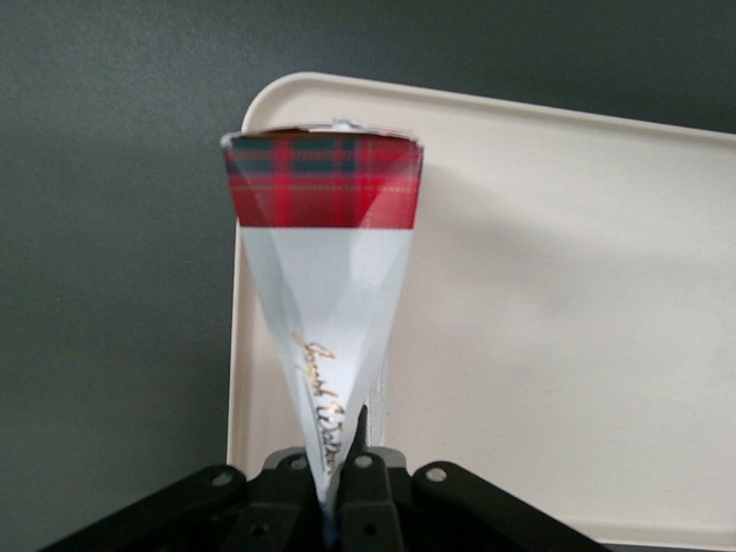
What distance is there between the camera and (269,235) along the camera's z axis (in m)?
0.110

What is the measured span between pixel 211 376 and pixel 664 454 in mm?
302

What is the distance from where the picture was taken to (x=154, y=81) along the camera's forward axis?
0.726ft

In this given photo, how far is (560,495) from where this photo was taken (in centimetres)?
30.3

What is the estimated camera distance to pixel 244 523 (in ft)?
0.285

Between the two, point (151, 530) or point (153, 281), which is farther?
point (153, 281)

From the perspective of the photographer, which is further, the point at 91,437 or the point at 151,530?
the point at 91,437

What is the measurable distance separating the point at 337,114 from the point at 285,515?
0.193 m

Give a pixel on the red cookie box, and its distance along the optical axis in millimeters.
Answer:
(322,288), 110 millimeters

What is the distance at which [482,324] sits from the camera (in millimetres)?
266

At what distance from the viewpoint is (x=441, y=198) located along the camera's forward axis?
244 millimetres

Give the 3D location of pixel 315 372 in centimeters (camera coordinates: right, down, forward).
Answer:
(-1.4, 2.2, 11.1)

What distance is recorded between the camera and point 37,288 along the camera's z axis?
9.67 inches

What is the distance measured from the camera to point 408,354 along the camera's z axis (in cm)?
26.9

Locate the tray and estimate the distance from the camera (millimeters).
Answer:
[553,344], 273 millimeters

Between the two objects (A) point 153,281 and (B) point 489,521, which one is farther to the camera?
(A) point 153,281

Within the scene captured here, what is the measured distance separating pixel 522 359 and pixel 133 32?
27.4cm

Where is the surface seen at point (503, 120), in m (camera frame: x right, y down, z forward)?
(0.070, -0.086, 0.235)

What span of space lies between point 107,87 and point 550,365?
0.290 m
